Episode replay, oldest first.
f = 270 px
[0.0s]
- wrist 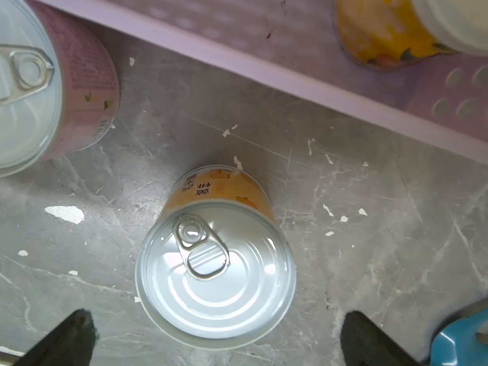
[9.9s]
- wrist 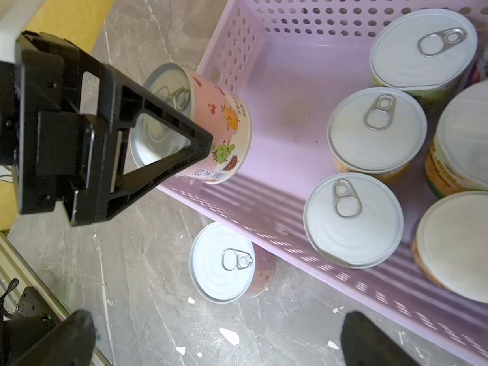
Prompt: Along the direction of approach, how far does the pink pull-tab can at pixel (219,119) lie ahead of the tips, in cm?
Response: 12

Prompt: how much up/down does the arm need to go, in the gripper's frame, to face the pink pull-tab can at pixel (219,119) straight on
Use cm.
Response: up 4

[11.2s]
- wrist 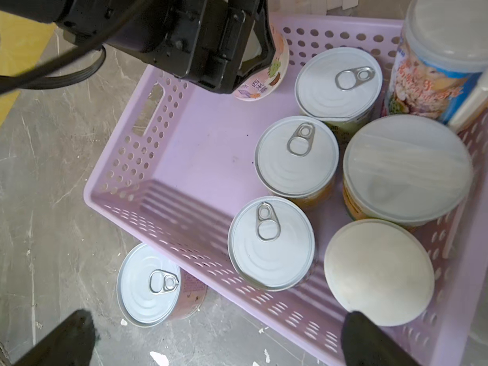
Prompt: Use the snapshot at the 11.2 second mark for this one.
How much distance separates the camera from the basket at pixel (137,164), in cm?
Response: 35

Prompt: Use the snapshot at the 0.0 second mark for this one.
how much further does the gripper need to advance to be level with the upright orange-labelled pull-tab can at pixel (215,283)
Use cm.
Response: 3

